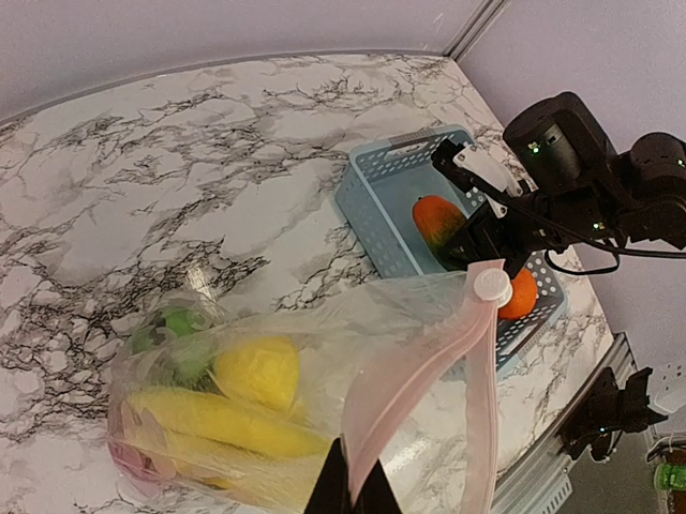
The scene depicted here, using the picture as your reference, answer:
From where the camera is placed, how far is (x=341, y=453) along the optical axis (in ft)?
0.27

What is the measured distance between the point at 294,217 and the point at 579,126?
0.32 meters

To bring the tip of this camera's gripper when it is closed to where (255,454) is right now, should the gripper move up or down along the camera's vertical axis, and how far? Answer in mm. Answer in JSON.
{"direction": "down", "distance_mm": 71}

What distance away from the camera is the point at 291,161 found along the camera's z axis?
44.8 centimetres

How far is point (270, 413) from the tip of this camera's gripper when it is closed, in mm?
162

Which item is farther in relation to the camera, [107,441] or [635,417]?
[635,417]

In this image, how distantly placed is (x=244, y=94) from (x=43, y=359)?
0.42m

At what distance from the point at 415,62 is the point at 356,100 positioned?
21.4 cm

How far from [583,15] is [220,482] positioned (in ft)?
2.73

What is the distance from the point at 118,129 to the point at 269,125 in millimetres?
204

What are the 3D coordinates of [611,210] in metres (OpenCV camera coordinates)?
(0.208, -0.043, 0.235)

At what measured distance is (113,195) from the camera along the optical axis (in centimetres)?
34.8

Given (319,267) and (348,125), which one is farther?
(348,125)

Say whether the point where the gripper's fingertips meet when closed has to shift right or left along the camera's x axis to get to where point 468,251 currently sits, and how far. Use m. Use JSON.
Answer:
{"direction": "right", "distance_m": 0.117}

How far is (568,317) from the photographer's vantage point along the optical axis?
0.55 metres

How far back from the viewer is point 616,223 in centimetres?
23.0

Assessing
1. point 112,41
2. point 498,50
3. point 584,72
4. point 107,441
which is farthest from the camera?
point 498,50

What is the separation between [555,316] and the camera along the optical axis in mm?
416

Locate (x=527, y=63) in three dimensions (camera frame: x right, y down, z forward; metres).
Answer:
(0.360, -0.405, 0.595)

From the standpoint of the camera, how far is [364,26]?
55.5 centimetres

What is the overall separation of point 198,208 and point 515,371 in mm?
467

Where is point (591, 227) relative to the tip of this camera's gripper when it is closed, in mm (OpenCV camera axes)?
(196, -83, 156)

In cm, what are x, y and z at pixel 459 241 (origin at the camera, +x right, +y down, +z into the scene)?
(10.8, -2.2, 34.7)

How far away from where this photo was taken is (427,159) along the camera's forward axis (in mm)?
507

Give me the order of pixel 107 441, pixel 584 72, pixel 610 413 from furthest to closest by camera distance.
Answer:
1. pixel 584 72
2. pixel 610 413
3. pixel 107 441

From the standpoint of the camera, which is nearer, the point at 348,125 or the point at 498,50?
the point at 348,125

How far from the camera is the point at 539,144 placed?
23.2cm
